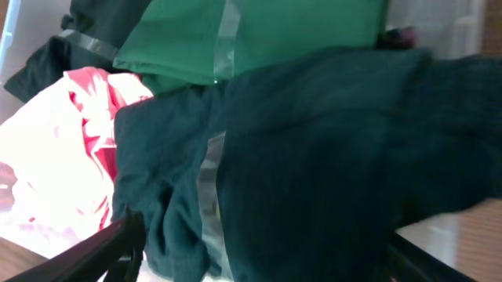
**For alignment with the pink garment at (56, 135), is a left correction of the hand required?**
Yes

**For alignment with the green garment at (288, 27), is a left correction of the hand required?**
No

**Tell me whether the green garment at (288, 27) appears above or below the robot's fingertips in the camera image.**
Above

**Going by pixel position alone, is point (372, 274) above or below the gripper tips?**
Below

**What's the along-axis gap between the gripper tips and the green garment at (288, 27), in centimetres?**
About 9.3 centimetres

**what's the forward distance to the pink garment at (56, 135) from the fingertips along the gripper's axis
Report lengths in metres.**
About 0.105 metres

